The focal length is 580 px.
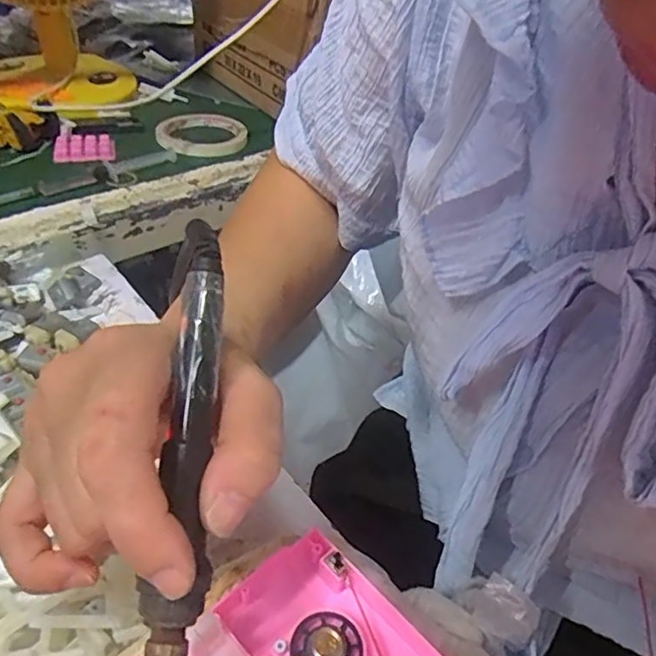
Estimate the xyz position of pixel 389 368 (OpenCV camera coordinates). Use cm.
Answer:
(8.3, 5.5, 78.8)

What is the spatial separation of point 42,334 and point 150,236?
17.9 centimetres

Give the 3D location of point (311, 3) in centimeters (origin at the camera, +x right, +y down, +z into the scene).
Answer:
(-1.6, -32.4, 58.6)

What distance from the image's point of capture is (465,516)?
0.921 feet

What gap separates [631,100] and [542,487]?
0.16m

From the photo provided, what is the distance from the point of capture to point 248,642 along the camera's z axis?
232 millimetres

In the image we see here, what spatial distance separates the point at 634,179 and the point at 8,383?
13.51 inches

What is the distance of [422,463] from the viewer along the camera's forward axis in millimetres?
371

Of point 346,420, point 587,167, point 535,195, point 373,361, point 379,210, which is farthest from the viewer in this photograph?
point 346,420

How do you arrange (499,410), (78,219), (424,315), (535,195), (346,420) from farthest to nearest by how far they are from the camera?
(346,420) > (78,219) > (424,315) > (499,410) > (535,195)

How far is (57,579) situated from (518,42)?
24.2 centimetres

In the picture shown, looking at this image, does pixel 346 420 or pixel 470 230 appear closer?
pixel 470 230

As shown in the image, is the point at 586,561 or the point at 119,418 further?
the point at 586,561

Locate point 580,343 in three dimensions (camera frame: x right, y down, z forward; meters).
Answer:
(0.102, 0.006, 0.235)

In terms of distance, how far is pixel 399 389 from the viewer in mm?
458

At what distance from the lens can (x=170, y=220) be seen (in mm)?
537

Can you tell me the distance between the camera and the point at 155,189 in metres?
0.54

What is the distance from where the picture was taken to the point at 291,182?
0.39 meters

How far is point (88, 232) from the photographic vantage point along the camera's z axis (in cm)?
49.1

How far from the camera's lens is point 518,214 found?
240 mm

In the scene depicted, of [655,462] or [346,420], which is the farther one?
[346,420]

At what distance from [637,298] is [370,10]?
194 mm

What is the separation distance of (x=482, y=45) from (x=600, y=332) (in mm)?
122
